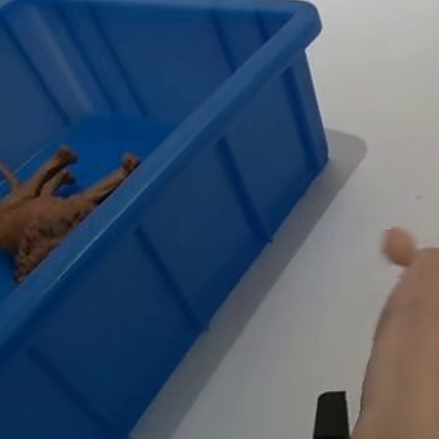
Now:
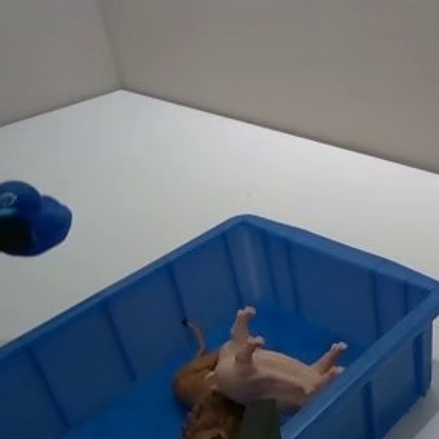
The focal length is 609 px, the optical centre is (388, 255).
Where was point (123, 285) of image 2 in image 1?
out of view
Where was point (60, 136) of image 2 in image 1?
out of view
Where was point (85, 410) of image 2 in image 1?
out of view
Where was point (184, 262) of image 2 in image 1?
out of view
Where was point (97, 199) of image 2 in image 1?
out of view
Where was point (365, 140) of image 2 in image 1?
out of view
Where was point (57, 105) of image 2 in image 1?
out of view
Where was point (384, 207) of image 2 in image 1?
out of view
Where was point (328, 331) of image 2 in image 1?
hidden
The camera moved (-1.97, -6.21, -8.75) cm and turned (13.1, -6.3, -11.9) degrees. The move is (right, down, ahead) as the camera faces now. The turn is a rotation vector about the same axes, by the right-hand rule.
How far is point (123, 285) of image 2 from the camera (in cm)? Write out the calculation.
In image 1: out of view, so can't triangulate
Depth by eye ≈ 36.6 cm
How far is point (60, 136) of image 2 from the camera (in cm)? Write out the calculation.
In image 1: out of view, so can't triangulate
Depth by eye ≈ 78.0 cm
